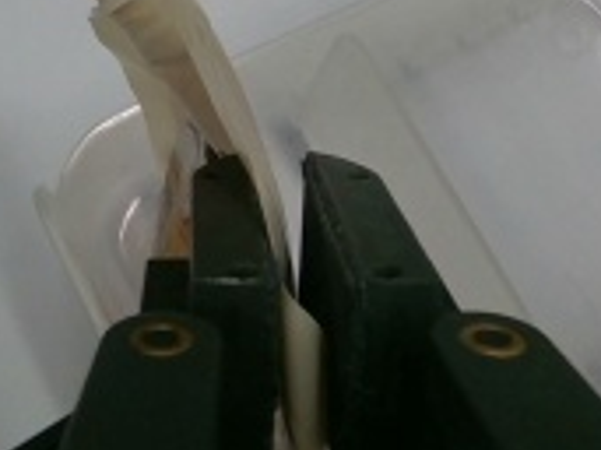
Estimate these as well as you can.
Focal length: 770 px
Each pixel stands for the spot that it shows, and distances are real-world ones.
The distance from pixel (128, 300) to pixel (430, 82) is 0.13 metres.
The camera sees pixel (430, 82) at a depth of 0.28 metres.
distance from pixel (412, 79) to pixel (12, 68) is roughly 0.14 metres
The distance from the camera to pixel (131, 128) is 0.25 metres.
Pixel (131, 128) lies at a distance from pixel (205, 1) of about 0.06 metres.
The image puts pixel (128, 300) at a depth of 0.23 metres.
In this image, the depth of pixel (412, 79) is roughly 0.28 metres.
